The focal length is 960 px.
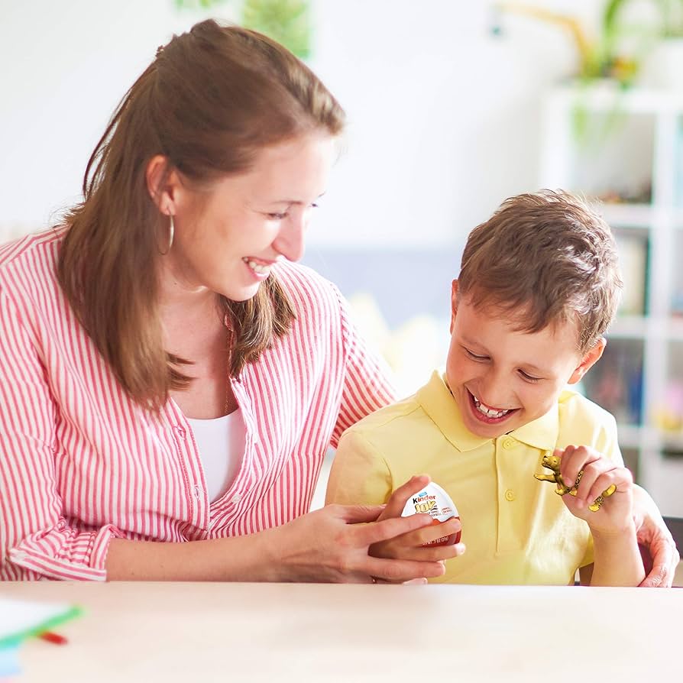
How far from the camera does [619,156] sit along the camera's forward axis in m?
4.14

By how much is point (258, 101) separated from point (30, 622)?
627mm

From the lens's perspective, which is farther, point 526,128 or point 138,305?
point 526,128

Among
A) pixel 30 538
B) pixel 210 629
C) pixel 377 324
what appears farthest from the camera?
pixel 377 324

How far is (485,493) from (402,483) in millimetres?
116

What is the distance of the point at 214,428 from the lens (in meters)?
1.33

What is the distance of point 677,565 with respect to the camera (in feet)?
4.26

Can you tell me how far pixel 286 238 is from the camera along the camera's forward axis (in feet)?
3.82

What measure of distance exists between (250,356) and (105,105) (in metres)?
3.27

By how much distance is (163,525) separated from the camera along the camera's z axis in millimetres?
1294

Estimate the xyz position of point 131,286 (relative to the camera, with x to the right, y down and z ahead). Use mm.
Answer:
(-267, -69, 1214)

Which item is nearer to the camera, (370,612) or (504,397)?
(370,612)

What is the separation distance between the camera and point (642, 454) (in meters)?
3.95

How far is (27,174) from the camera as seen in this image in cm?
434

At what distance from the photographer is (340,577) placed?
3.83 ft

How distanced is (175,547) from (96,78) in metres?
3.50

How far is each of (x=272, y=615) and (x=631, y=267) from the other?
10.7ft

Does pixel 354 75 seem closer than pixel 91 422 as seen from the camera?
No

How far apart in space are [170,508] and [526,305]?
0.54 meters

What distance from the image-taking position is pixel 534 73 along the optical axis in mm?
4195

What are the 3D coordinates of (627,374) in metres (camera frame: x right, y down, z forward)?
(1.20, 0.14, 4.02)

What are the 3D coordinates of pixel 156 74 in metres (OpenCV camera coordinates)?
(-0.23, -0.34, 1.20)

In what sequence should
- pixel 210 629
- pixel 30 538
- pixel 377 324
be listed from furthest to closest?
pixel 377 324
pixel 30 538
pixel 210 629
